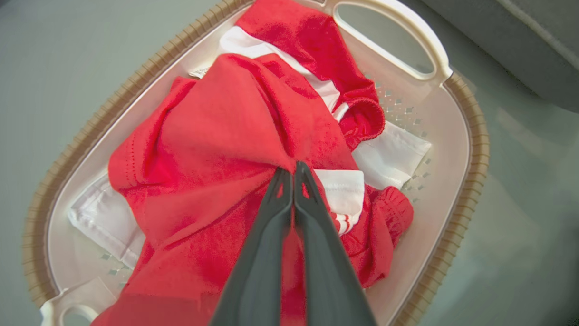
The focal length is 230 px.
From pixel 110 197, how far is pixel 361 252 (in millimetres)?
190

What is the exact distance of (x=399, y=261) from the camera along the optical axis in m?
0.18

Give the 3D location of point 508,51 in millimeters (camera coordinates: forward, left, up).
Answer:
(292, -290, 147)

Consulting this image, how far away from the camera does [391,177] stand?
0.782ft

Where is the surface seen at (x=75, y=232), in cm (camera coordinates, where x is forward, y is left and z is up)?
(15.2, 14.5, -4.7)

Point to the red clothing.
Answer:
[220,134]

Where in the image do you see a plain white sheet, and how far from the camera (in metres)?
(390, 153), 0.241 metres

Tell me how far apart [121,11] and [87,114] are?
0.571ft

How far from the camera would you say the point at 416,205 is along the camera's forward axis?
20.3cm

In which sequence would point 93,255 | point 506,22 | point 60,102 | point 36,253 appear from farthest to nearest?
point 60,102, point 506,22, point 93,255, point 36,253

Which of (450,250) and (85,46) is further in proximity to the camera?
(85,46)

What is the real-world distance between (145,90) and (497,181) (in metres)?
0.44

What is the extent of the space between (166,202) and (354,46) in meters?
0.20

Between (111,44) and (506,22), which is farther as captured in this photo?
(111,44)

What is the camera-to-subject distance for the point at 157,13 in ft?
1.12

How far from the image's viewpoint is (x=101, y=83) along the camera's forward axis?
0.32 m

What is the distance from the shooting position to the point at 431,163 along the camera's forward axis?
21.3 centimetres

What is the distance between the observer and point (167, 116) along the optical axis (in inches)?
6.58

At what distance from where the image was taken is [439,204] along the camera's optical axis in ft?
0.59
